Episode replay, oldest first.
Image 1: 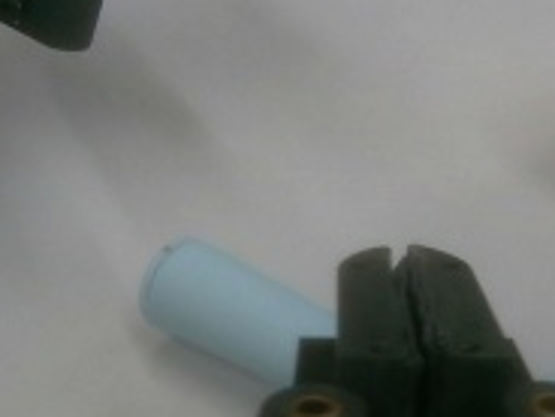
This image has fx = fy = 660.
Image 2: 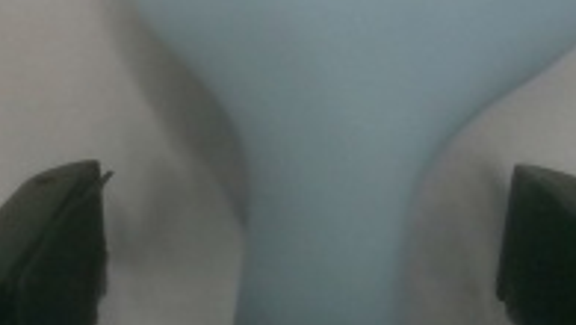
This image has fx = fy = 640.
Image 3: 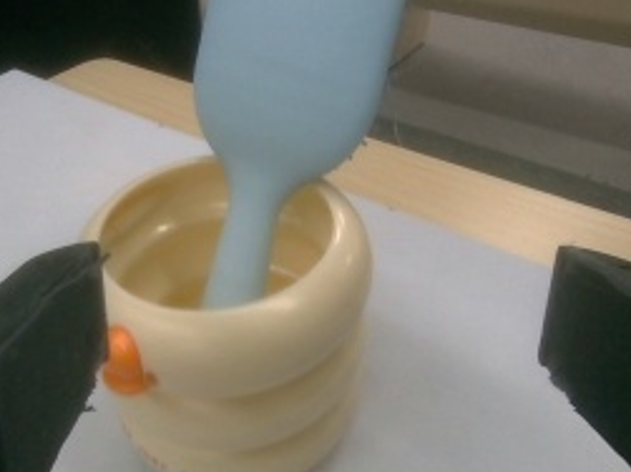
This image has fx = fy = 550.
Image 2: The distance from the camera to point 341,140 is 7.1 centimeters.
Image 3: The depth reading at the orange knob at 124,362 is 15.3 centimeters.
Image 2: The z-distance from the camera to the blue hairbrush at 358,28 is 6.8 centimeters.
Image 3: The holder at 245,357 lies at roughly 15.9 centimeters from the camera.
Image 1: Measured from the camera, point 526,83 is 30.7 centimeters away.
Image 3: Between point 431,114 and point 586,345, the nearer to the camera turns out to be point 586,345.
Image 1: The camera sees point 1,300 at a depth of 22.9 centimeters.
